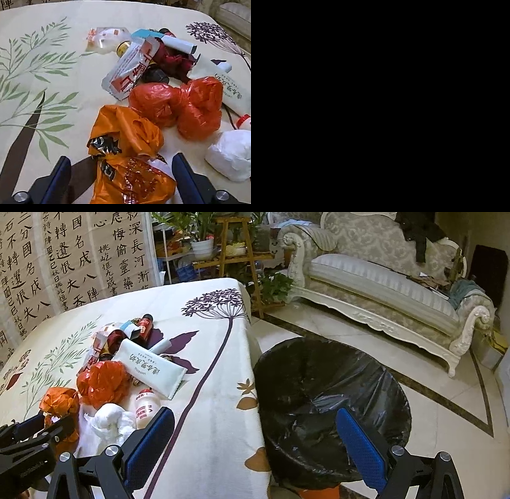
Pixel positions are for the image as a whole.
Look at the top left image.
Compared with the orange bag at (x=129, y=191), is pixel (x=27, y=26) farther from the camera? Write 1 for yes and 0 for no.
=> 1
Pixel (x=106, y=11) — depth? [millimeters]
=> around 346 millimeters
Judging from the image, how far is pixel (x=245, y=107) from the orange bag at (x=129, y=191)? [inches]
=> around 6.2 inches
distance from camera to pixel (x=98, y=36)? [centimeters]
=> around 23.9 centimeters
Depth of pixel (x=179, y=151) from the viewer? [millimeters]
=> around 145 millimeters
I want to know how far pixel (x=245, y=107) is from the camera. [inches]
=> around 6.8 inches
